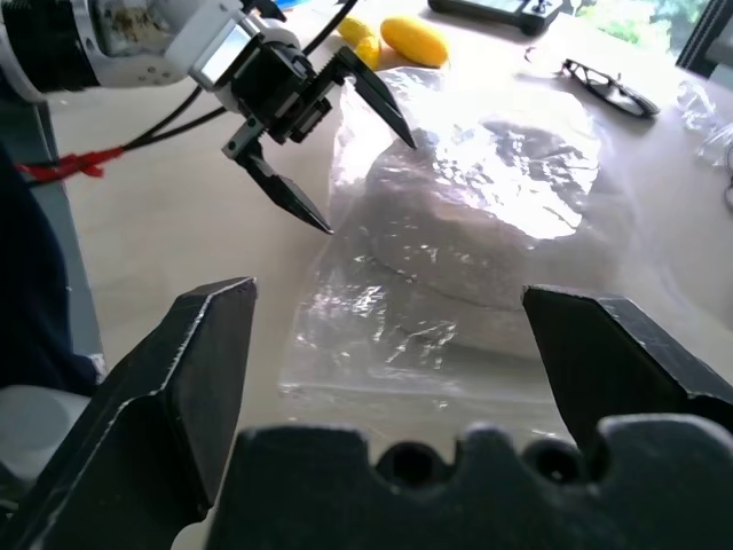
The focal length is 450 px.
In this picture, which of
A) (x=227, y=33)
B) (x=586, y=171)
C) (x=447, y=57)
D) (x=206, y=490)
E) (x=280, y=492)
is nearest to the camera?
(x=280, y=492)

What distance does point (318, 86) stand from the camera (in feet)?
0.91

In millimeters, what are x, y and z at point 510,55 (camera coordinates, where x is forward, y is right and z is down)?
(593, 196, -287)

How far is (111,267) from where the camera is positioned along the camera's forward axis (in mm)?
322

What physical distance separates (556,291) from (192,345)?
2.66 inches

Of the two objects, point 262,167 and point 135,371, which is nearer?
point 135,371

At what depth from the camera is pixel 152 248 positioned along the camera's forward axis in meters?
0.33

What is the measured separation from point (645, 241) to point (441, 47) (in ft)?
1.17

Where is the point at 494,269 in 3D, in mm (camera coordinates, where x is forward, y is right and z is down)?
(281, 82, -2)

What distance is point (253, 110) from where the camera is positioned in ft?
0.86

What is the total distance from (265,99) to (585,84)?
0.45 m

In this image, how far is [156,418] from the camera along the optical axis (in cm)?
5.8

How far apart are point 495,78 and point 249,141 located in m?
0.39

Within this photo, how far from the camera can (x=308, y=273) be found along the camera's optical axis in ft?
1.01

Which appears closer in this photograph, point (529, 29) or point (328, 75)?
point (328, 75)

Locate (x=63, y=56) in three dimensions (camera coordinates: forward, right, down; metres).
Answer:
(0.268, -0.180, -0.130)

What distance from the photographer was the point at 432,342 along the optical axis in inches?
10.67

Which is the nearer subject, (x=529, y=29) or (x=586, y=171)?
(x=586, y=171)

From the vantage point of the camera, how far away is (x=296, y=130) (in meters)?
0.29

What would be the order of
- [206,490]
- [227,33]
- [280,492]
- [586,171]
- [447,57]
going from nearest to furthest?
[280,492] < [206,490] < [227,33] < [586,171] < [447,57]

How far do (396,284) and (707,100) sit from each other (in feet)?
1.63

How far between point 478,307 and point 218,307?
0.23 metres

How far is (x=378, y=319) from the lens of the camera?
0.931 feet
